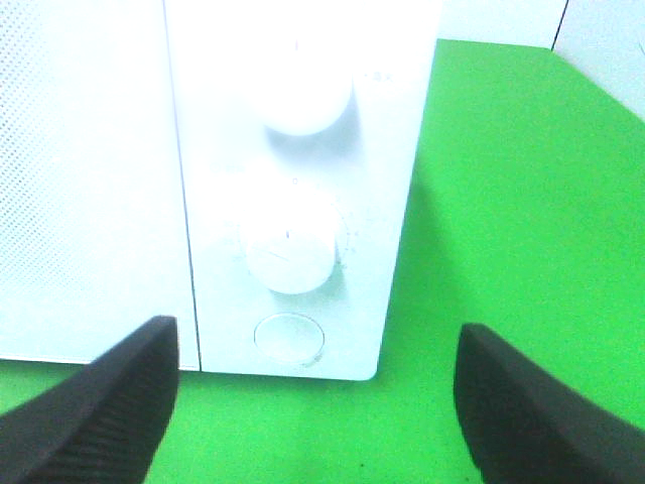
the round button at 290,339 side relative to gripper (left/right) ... left
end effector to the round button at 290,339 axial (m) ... 0.114
